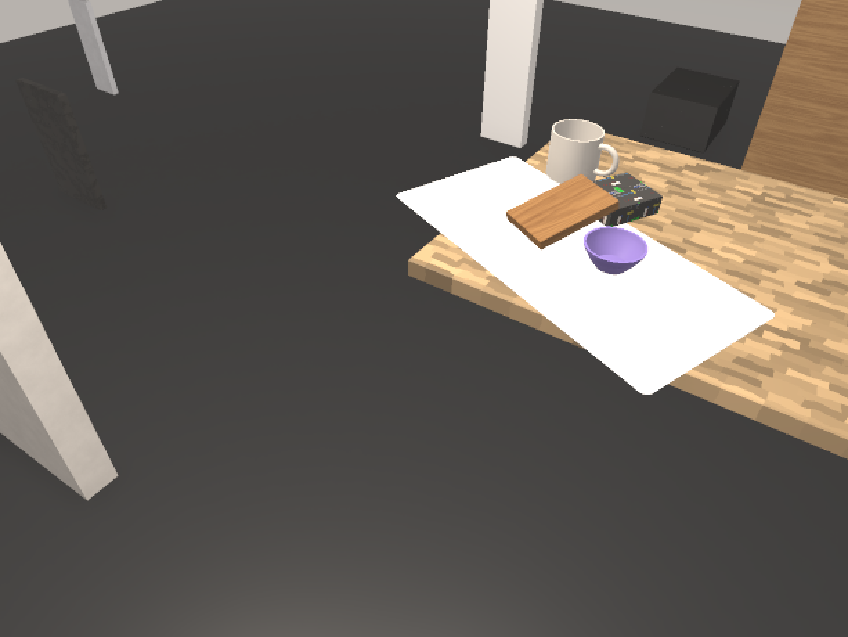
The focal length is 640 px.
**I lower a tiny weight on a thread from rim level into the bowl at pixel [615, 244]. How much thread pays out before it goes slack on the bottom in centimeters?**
3.2

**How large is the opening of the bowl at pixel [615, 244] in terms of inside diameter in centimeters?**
8.0

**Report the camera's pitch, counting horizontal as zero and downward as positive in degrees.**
41

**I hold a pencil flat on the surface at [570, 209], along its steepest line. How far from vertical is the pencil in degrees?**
76

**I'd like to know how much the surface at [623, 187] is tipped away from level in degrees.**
0

